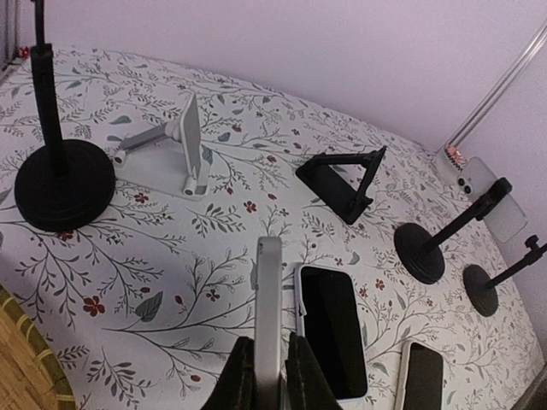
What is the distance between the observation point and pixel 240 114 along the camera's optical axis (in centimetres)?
46.6

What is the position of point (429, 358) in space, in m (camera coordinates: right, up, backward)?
(0.199, -0.198, -0.292)

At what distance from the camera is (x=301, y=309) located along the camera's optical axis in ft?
0.897

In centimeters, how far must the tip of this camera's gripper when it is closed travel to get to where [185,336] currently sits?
16.0

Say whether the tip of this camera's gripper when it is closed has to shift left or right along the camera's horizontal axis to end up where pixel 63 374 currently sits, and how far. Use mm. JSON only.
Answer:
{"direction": "left", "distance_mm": 129}

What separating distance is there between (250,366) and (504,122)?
3.163ft

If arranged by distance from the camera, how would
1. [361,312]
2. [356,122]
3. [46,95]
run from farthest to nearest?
[356,122]
[361,312]
[46,95]

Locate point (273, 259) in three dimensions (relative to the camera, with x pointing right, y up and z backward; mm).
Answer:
(1, -18, -88)

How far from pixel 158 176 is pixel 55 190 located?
116mm

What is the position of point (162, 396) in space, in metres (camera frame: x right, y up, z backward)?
(-0.084, -0.153, -0.181)

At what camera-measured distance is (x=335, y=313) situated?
0.284 meters

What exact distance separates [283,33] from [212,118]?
23.5 cm

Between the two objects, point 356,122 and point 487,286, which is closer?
point 487,286

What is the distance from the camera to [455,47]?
1.823 ft

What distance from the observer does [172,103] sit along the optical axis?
412 mm

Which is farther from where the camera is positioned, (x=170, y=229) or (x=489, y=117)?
(x=489, y=117)

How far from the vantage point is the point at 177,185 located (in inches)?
12.19

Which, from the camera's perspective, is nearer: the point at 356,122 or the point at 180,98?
the point at 180,98

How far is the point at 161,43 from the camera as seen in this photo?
0.460m

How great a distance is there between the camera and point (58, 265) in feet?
0.676

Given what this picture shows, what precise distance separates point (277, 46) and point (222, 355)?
526 mm

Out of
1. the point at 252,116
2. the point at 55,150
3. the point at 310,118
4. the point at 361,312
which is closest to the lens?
the point at 55,150

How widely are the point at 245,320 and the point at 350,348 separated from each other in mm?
112

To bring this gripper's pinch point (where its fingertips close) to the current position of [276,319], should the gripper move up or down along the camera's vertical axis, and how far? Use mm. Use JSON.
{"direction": "up", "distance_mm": 18}

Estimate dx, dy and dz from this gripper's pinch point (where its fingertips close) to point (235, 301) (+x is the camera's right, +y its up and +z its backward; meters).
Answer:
(-0.034, -0.043, -0.170)

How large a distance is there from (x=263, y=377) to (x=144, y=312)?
7.41 inches

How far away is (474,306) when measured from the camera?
41.4 cm
